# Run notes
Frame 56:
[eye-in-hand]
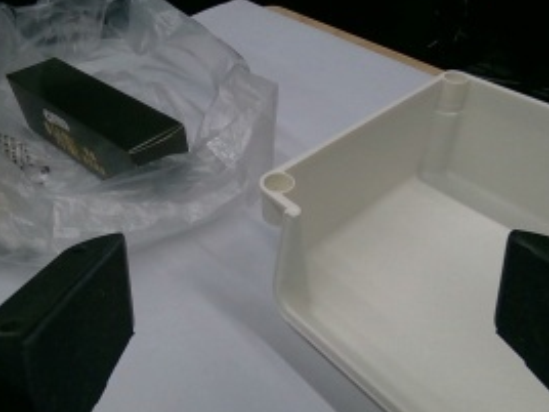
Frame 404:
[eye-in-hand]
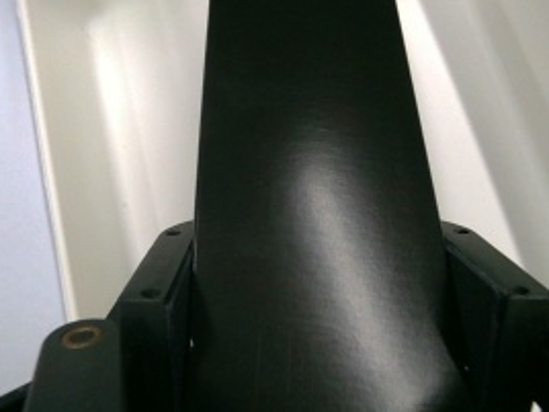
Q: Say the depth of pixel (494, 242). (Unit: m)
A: about 0.195 m
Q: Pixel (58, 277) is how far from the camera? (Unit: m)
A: about 0.179 m
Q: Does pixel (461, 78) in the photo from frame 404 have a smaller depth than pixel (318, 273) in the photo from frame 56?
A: yes
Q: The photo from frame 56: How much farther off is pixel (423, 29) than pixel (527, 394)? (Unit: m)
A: about 1.456 m
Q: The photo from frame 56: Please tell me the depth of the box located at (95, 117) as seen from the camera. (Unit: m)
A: about 0.333 m
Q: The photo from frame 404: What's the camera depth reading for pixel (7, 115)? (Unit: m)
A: about 0.195 m
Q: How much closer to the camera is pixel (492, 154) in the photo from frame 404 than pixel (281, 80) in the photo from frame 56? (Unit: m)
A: 0.284 m
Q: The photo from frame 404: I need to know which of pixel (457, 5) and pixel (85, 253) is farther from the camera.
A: pixel (457, 5)
